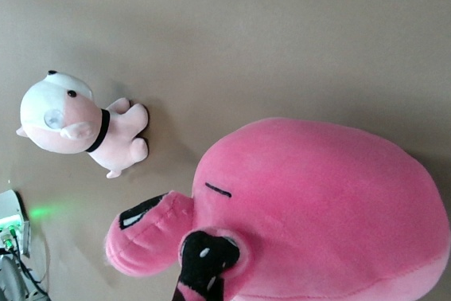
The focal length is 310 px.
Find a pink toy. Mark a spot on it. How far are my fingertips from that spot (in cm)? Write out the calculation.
Where the fingertips would meet: at (201, 291), depth ≈ 16.4 cm
Pink toy: at (320, 224), depth ≈ 16.8 cm
Forward = object depth − fingertip depth = 16.8 − 16.4 = 0.4 cm
Right of the fingertips ≈ 6.5 cm
Down from the fingertips ≈ -3.5 cm
Straight-line distance = √(forward² + right² + down²) = √(0.4² + 6.5² + (-3.5)²) = 7.4 cm
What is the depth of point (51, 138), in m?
0.41
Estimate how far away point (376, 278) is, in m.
0.17
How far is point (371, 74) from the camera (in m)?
0.28
